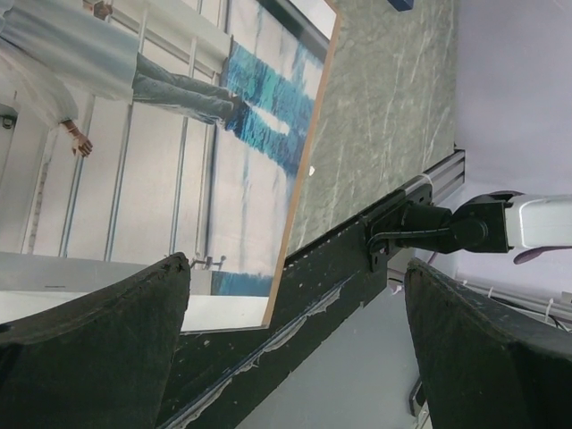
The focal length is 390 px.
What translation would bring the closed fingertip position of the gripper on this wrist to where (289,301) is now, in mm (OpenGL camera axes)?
(-1, -68, -234)

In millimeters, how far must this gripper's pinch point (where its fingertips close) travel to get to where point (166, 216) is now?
142

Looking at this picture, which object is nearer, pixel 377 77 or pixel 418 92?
pixel 377 77

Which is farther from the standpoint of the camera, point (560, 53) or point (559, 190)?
point (559, 190)

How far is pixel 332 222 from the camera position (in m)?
0.42

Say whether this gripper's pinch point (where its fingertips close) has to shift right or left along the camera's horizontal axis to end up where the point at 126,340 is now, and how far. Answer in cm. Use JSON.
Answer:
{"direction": "left", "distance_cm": 4.5}

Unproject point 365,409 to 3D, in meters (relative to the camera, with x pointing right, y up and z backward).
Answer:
(0.120, -0.292, -0.565)

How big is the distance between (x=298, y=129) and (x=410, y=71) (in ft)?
0.84

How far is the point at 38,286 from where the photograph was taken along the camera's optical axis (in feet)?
0.70

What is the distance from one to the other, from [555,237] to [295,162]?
30.2 centimetres

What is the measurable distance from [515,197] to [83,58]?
44.5cm

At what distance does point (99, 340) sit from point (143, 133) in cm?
17.7

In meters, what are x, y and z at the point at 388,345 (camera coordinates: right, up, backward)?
(0.160, -0.205, -0.591)

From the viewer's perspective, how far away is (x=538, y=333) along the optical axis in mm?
72

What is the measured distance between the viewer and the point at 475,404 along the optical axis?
0.08 meters

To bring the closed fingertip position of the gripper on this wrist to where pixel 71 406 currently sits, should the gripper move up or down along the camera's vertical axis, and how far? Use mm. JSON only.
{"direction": "down", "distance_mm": 20}

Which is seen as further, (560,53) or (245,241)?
(560,53)

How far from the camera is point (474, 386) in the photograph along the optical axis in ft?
0.27

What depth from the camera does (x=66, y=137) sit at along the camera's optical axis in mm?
211

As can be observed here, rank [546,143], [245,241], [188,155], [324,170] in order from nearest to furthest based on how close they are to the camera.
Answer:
[188,155] → [245,241] → [324,170] → [546,143]

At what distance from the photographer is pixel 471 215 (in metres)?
0.45

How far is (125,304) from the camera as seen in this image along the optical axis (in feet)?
0.33

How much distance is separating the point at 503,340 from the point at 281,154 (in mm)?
281

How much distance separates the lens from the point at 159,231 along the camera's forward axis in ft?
0.85

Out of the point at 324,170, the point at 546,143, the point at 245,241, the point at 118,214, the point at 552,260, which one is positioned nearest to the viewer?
the point at 118,214

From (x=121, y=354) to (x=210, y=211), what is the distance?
0.20m

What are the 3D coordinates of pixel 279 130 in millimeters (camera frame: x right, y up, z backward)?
(-5, 71, -329)
